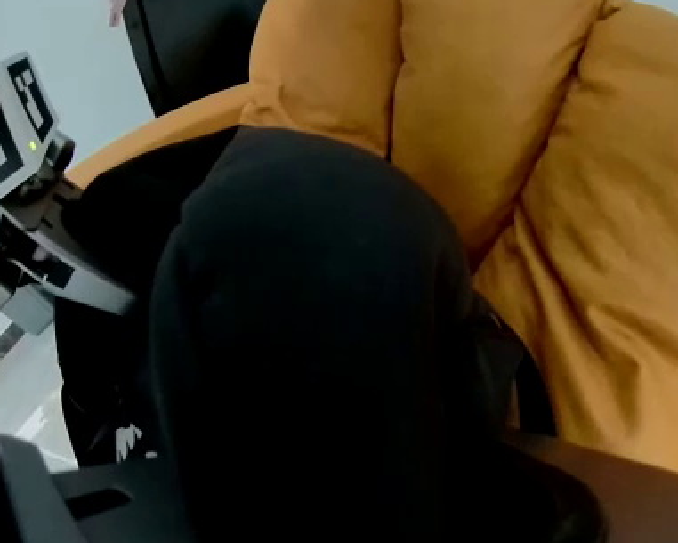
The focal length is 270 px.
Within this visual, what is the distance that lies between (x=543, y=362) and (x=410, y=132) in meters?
0.23

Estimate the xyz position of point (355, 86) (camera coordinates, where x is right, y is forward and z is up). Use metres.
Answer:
(0.009, 0.269, 0.205)

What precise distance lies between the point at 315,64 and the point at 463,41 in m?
0.20

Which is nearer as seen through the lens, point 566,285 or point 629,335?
point 629,335

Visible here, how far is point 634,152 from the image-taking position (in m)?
0.09

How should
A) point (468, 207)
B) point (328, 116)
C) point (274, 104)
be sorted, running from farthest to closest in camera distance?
1. point (274, 104)
2. point (328, 116)
3. point (468, 207)

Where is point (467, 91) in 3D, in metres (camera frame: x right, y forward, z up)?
(0.093, 0.172, 0.144)

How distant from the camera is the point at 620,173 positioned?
0.10 meters

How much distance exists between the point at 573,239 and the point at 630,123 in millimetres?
81

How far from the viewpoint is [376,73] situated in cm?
25.5

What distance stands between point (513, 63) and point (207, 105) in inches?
21.36

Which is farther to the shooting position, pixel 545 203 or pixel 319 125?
pixel 319 125

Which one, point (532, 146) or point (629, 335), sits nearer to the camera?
point (629, 335)

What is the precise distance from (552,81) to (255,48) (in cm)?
45.5

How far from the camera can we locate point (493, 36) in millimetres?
142

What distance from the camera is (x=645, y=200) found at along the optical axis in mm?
85

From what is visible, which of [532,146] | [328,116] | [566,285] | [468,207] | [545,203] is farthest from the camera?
[328,116]

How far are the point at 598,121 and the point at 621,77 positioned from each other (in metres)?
0.04

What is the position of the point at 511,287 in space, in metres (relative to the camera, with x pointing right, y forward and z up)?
(0.120, 0.163, -0.011)

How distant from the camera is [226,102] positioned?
1.593ft

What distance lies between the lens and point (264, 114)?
368 millimetres

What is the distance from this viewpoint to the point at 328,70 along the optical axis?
281 mm

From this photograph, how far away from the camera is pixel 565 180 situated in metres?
0.13
